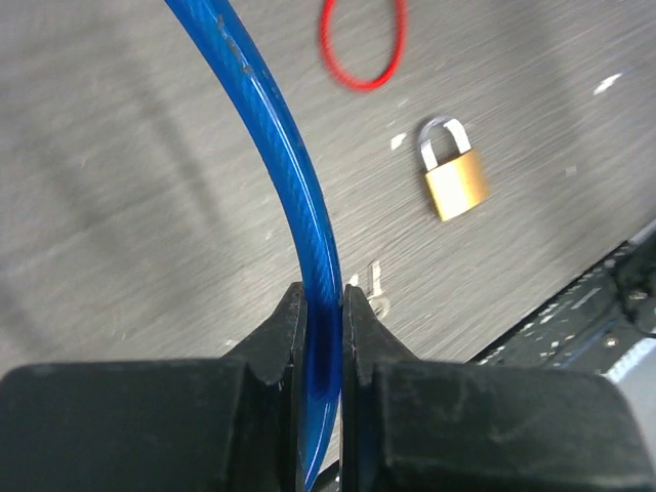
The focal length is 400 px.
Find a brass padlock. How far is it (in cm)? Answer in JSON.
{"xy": [456, 181], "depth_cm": 29.5}
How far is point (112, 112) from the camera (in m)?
0.222
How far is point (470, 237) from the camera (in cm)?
32.7
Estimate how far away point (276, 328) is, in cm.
9.9
